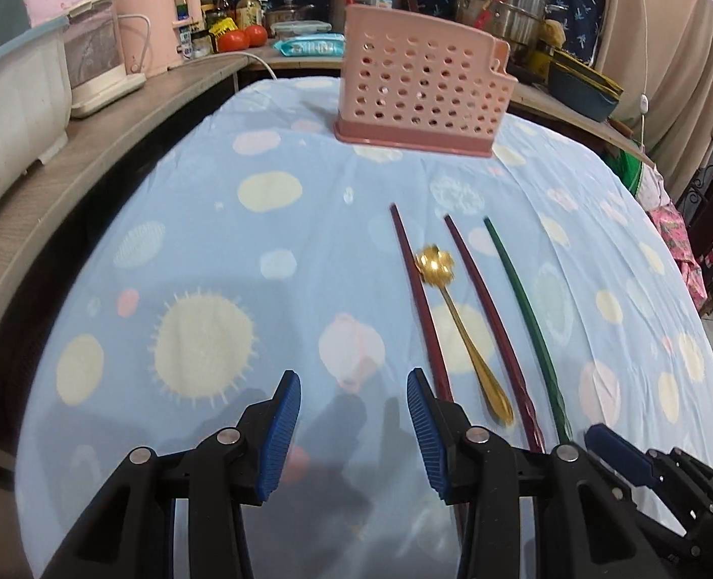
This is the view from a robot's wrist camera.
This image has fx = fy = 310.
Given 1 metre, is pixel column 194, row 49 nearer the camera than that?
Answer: yes
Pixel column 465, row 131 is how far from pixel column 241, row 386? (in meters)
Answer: 0.316 metres
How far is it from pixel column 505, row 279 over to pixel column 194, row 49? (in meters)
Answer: 0.891 metres
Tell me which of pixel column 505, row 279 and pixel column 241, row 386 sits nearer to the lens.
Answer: pixel column 241, row 386
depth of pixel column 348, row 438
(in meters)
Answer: 0.132 metres
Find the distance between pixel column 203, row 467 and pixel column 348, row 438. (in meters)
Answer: 0.083 metres
